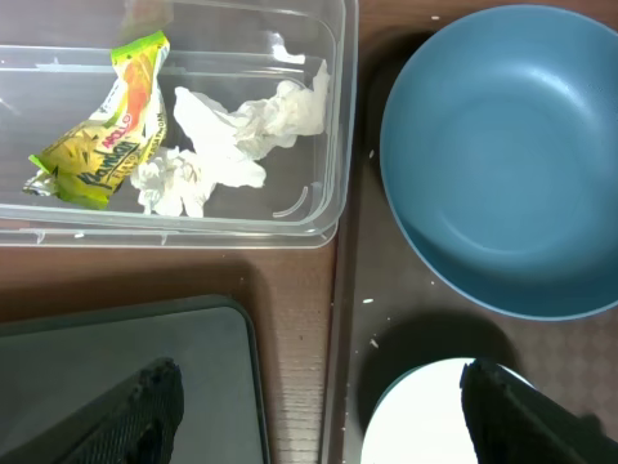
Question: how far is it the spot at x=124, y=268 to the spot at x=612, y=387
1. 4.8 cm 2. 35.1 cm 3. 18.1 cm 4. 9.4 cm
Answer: 2.

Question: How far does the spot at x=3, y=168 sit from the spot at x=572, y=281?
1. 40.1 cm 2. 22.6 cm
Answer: 1.

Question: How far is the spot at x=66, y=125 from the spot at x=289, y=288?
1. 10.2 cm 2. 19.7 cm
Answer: 2.

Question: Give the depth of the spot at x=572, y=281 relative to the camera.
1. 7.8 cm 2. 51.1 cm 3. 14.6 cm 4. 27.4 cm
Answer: 4.

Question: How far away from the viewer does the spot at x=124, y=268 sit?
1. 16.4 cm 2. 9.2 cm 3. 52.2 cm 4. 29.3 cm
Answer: 4.

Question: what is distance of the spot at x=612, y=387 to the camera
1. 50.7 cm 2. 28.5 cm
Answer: 2.

